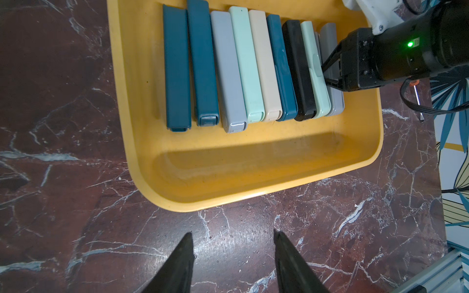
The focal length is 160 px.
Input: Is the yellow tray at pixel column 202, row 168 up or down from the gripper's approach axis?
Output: down
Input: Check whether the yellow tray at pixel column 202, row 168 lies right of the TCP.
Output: no
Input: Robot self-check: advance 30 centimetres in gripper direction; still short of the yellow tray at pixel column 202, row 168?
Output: no
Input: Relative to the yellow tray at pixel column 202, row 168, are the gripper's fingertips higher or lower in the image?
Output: lower
